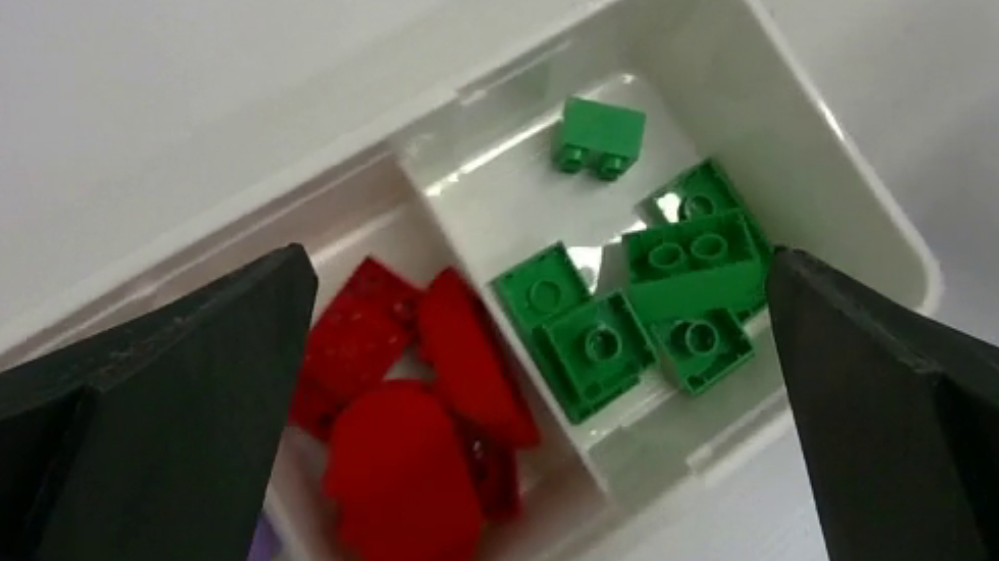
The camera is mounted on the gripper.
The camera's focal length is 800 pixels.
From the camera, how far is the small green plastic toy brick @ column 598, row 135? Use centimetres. Approximately 31.0 cm.
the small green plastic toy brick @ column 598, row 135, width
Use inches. roughly 1.3 in
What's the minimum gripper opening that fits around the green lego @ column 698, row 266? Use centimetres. Something like 3.7 cm.
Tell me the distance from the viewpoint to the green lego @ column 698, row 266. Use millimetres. About 310 mm.
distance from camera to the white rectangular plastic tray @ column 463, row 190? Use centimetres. Approximately 32.8 cm.
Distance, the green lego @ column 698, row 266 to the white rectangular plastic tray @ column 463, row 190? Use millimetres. approx 99 mm
